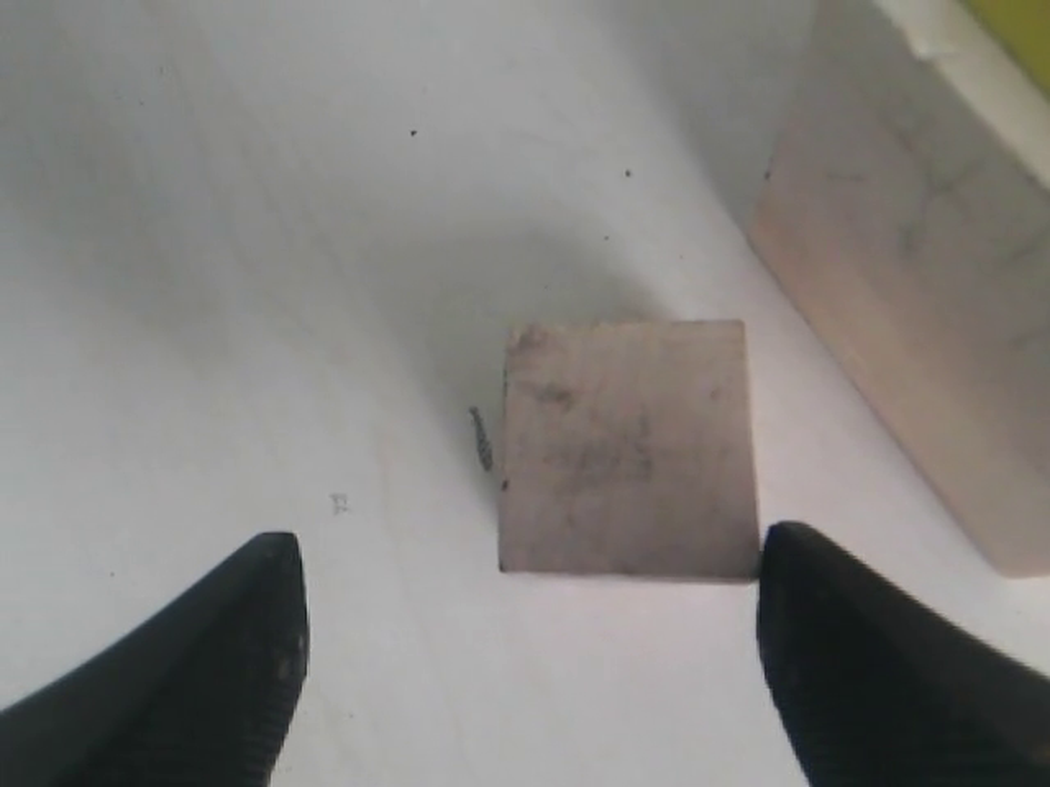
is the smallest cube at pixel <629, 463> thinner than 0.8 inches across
no
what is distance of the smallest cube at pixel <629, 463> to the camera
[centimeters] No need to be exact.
12 centimeters
